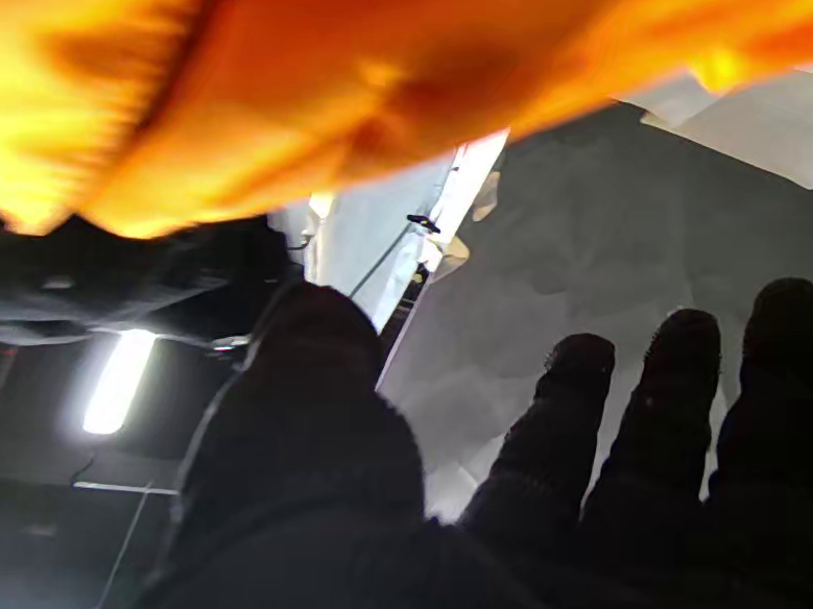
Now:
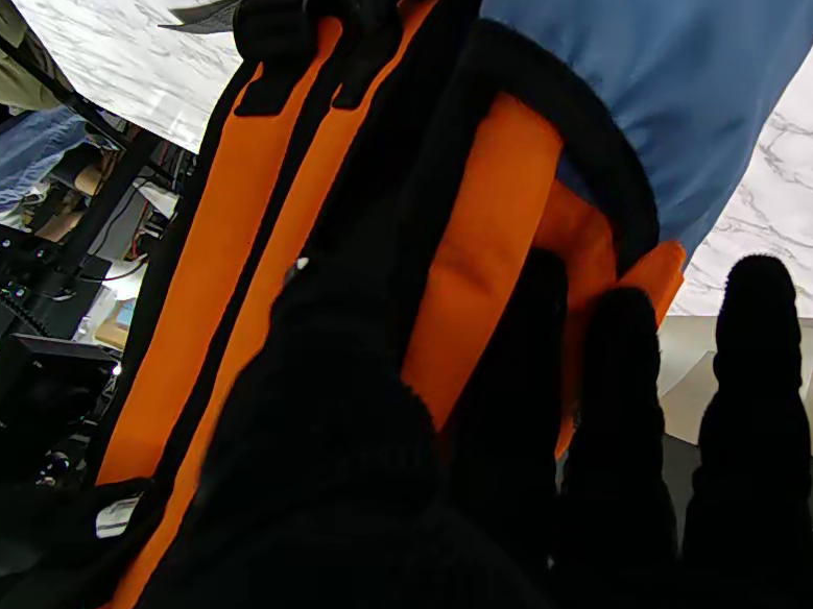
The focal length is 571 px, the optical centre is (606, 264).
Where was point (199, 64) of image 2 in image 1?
out of view
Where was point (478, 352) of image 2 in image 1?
moved
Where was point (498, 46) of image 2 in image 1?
moved
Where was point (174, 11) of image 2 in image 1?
out of view
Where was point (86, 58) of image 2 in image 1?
out of view
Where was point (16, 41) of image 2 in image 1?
out of view
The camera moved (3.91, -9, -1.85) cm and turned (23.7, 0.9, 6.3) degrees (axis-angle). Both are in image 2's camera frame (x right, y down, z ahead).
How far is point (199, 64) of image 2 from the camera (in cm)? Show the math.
Same point in image 1: out of view, so can't triangulate
Depth by eye ~ 49.9 cm
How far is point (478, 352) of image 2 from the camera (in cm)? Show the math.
Same point in image 1: it moved, so can't triangulate
Depth by eye ~ 10.3 cm
